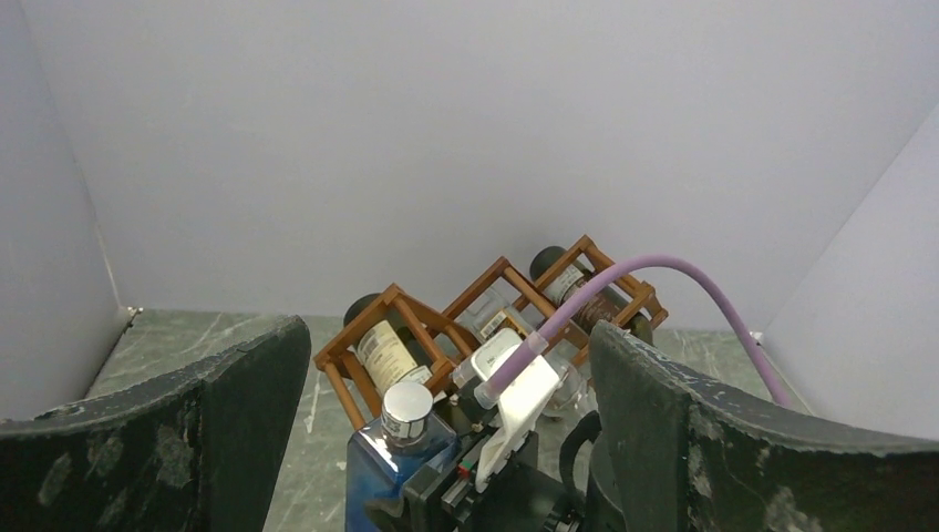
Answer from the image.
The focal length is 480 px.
Question: If the dark bottle near [605, 305] were picked up and set down at the silver cap near [409, 401], which way would it have moved across the image: left or right? Answer in JSON.
Answer: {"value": "left"}

Question: Would a 0.013 m gap between the fingers be wide enough for the silver cap near [409, 401]? Answer in JSON.
Answer: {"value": false}

Question: Tell me whether the silver cap near [409, 401] needs to go down or up in the image to reach the dark bottle near [605, 305]. Answer in JSON.
Answer: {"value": "up"}

Question: Which direction, right or left, would a robot push the dark bottle near [605, 305] to get it to the blue bottle near [405, 440]? Answer in JSON.
Answer: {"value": "left"}

Question: Vertical direction only, in the image: which way is the dark bottle near [605, 305] from the blue bottle near [405, 440], up or down? Answer in JSON.
Answer: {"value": "up"}

Question: Judging by depth from the camera, is the dark bottle near [605, 305] farther or closer than the silver cap near [409, 401]? Answer in JSON.
Answer: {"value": "farther"}

Question: The blue bottle near [405, 440] is staying where it is; to get the dark bottle near [605, 305] there, must it go farther from the camera or closer to it? Answer in JSON.
Answer: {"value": "closer"}

